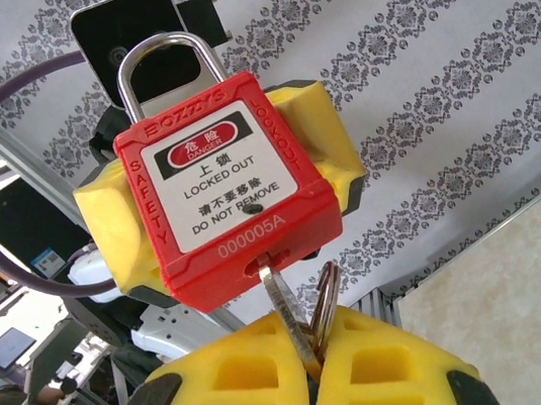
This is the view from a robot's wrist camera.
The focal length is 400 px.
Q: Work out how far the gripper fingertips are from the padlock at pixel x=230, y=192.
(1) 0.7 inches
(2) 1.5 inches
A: 2
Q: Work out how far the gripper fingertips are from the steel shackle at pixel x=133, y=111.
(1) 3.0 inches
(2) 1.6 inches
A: 1
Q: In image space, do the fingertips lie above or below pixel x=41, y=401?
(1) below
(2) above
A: 2
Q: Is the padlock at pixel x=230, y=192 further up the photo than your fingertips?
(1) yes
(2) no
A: 1
